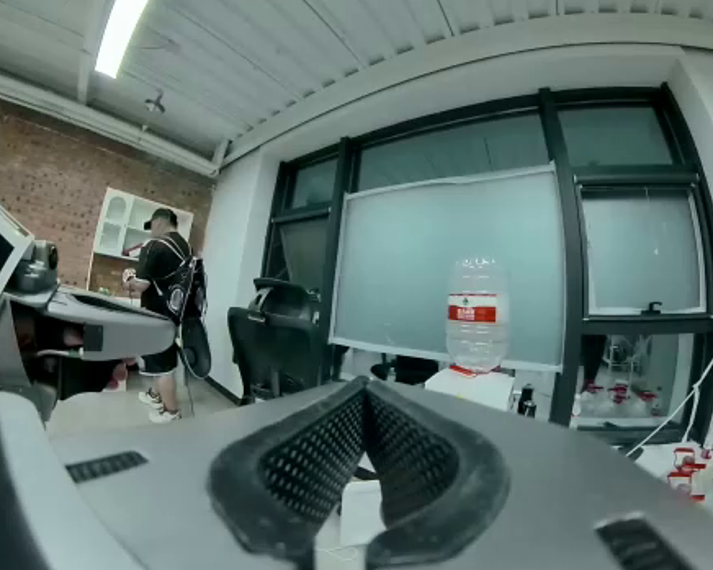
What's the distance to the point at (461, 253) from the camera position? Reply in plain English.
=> Maybe 1.44 m.
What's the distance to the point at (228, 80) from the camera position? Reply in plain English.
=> Maybe 1.55 m.
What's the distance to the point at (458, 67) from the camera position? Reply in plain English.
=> Maybe 1.16 m.
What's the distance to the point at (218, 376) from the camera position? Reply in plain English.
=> Maybe 2.33 m.
